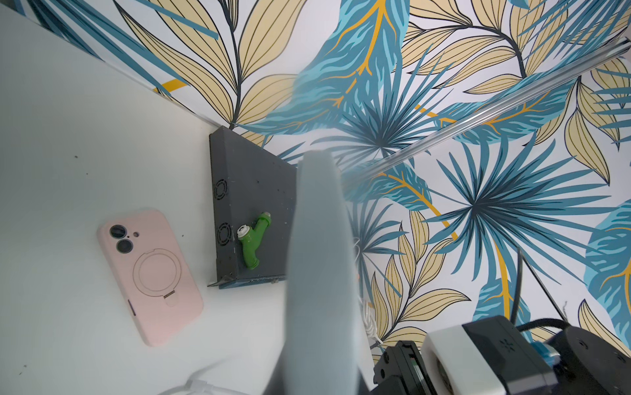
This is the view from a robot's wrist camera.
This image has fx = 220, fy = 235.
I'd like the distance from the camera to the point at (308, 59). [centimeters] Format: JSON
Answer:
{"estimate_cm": 43.9}
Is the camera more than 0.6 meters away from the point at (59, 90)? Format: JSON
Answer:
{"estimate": false}
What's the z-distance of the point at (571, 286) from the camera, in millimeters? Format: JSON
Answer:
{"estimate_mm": 559}
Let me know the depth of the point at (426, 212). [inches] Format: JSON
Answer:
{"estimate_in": 30.6}
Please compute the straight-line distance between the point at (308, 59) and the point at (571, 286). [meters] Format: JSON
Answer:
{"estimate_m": 0.824}
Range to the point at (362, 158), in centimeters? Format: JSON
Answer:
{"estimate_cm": 83.6}
